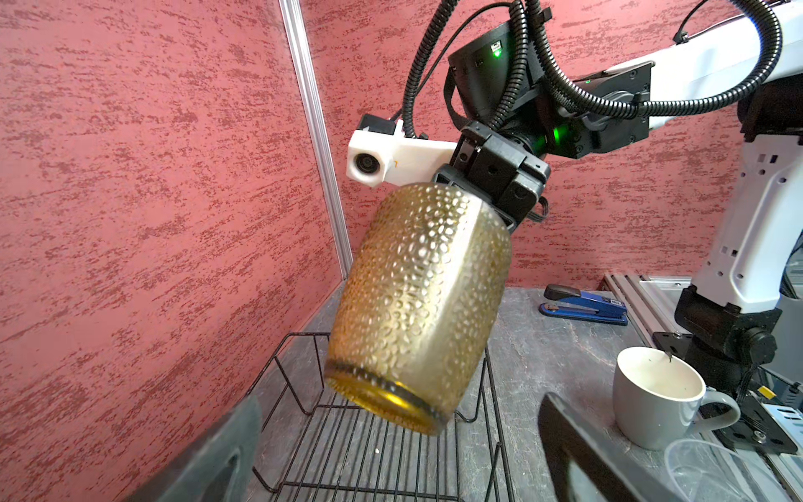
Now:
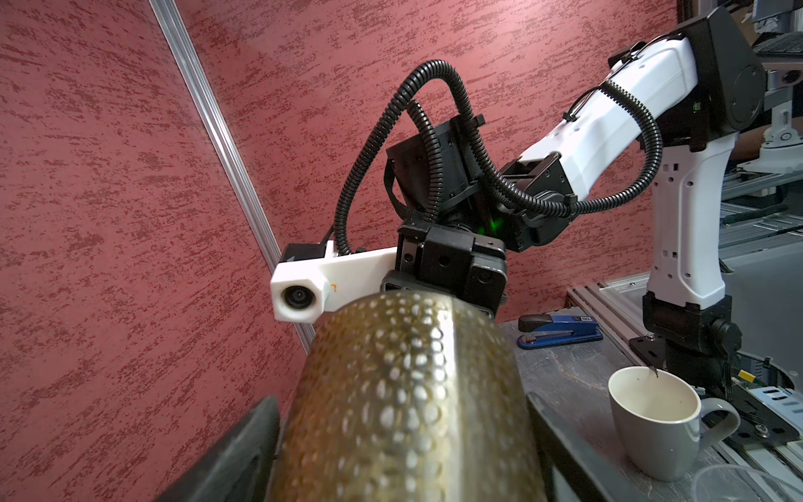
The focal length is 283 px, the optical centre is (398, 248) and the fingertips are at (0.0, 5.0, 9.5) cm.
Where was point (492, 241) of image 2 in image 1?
[540, 164]
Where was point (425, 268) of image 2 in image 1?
[475, 171]
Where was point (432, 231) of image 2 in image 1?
[491, 139]
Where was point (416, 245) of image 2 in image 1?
[473, 148]
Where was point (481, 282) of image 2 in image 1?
[515, 196]
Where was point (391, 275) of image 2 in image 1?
[445, 167]
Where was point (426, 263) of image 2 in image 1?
[477, 166]
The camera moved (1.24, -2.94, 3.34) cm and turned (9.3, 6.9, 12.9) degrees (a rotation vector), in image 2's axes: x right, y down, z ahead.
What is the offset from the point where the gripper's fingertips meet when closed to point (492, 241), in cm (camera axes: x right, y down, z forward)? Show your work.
Match in image 1: (540, 164)
Lens distortion: small, but non-square pixels can throw off triangulation
Depth by eye ≈ 16.3 cm
Right of the camera = (x - centre x) · depth / focal length = (492 - 398) · 16.3 / 283 = 5.4 cm
Down from the camera = (y - centre y) · depth / focal length = (241 - 248) · 16.3 / 283 = -0.4 cm
Offset = (right, down, depth) - fingertips = (5.4, -0.4, 16.3) - (0.0, 5.0, 9.5) = (5.4, -5.4, 6.8) cm
Would the fingertips close on that exact spot? no
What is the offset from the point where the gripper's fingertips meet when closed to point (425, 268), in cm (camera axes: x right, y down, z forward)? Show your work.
Match in image 1: (475, 171)
Lens distortion: small, but non-square pixels can throw off triangulation
Depth by eye ≈ 16.6 cm
Right of the camera = (x - centre x) · depth / focal length = (425 - 398) · 16.6 / 283 = 1.6 cm
Down from the camera = (y - centre y) · depth / focal length = (268 - 248) · 16.6 / 283 = 1.2 cm
Offset = (right, down, depth) - fingertips = (1.6, 1.2, 16.6) - (0.0, 5.0, 9.5) = (1.6, -3.8, 7.1) cm
Would the fingertips close on that exact spot? no
